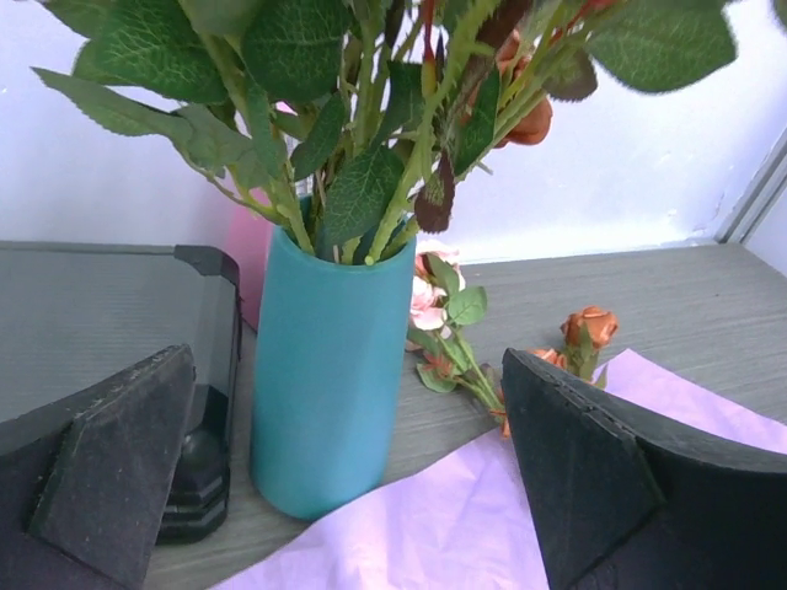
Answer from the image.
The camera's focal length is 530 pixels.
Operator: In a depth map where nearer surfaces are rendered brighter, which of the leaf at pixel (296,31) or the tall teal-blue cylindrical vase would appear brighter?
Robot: The leaf.
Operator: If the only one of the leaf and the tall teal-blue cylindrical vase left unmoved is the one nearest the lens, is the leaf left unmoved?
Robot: Yes.
